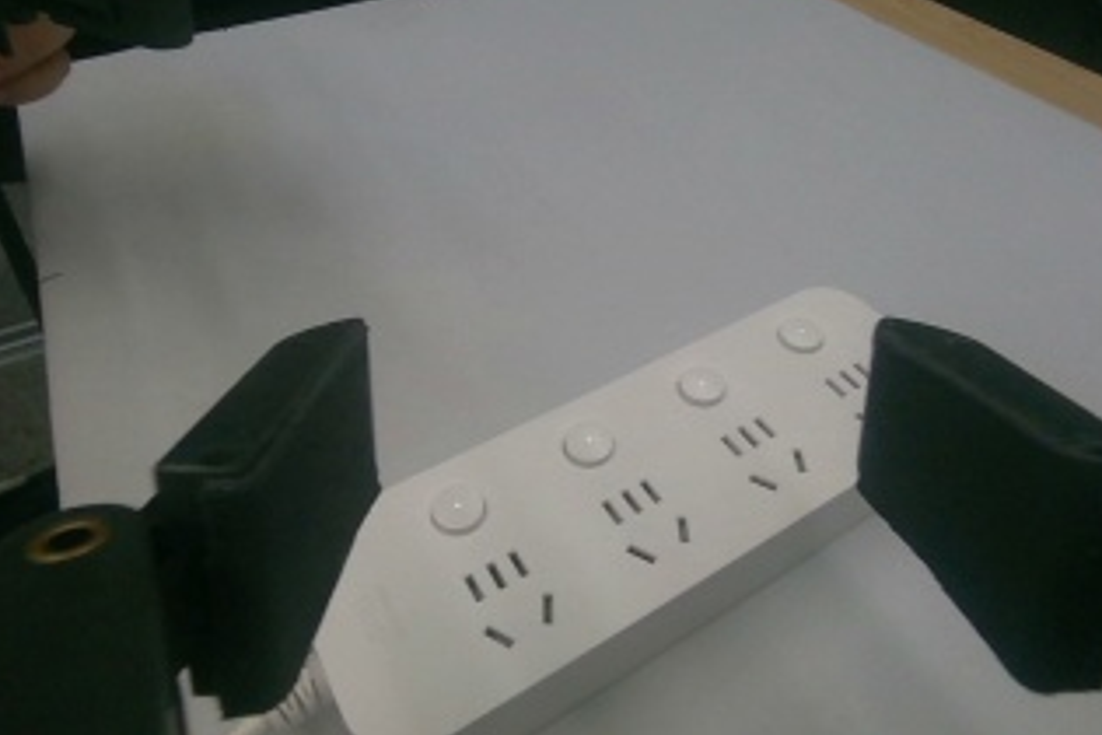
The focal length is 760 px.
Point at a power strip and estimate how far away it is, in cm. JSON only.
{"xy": [585, 537], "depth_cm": 20.3}
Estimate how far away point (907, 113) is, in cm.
42.4
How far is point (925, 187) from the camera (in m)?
0.374
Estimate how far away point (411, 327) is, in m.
0.305
